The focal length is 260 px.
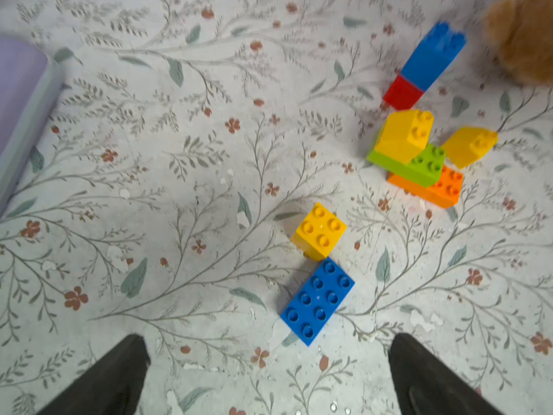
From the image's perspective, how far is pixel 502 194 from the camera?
0.891 ft

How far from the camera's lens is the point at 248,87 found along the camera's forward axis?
290mm

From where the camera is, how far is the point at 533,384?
22.8cm

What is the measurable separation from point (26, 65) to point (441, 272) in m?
0.422

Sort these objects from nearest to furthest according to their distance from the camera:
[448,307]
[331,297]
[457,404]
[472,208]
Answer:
1. [457,404]
2. [331,297]
3. [448,307]
4. [472,208]

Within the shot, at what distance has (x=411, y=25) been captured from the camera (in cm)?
32.6

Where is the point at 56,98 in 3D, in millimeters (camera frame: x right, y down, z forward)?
(-232, -108, 274)

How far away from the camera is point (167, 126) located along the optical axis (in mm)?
272

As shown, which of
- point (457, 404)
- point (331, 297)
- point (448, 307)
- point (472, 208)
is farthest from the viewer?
point (472, 208)

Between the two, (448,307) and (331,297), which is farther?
(448,307)

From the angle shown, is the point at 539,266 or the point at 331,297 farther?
the point at 539,266

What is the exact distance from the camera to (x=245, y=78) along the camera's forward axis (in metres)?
0.293

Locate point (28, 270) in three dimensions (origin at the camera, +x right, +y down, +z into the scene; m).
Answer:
(-0.214, 0.050, 0.229)

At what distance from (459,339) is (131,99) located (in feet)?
1.254

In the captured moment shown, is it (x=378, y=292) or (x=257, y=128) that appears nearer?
(x=378, y=292)

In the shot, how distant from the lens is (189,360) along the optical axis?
21.9cm

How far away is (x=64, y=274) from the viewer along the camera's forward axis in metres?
0.230

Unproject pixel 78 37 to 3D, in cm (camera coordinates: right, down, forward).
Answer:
(-22.7, -18.3, 29.5)

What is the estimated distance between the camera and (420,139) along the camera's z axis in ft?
0.697

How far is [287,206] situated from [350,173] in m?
0.073

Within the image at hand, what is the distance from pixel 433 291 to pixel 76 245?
1.064 feet

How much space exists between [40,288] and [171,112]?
188mm

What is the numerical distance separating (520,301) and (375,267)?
134mm
